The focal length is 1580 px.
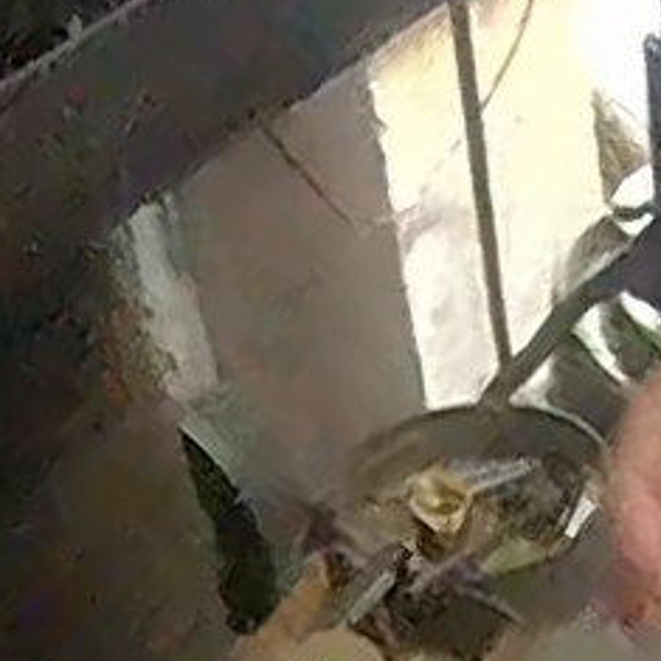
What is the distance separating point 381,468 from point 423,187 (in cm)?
49.2

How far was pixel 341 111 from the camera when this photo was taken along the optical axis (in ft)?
4.416

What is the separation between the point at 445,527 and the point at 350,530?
0.178ft

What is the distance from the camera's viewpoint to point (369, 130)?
135.7 centimetres

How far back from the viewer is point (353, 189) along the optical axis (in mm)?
1394

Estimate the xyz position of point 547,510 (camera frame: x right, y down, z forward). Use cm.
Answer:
(12.0, 10.0, 88.4)

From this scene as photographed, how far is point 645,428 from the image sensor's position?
357mm

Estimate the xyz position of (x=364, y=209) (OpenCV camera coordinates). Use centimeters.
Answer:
(2.9, -10.5, 140.1)

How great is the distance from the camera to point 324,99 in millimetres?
1324

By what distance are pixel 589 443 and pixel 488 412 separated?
6.3 centimetres

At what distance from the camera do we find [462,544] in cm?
88.9

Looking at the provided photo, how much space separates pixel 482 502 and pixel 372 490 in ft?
0.234

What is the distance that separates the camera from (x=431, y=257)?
1.437 meters

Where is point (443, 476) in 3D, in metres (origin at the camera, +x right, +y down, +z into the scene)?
(0.065, 0.085, 0.923)

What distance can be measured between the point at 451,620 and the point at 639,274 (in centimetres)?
35.2

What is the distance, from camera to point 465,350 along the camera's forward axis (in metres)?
1.478

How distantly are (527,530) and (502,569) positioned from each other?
0.029 metres

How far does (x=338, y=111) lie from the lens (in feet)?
4.408
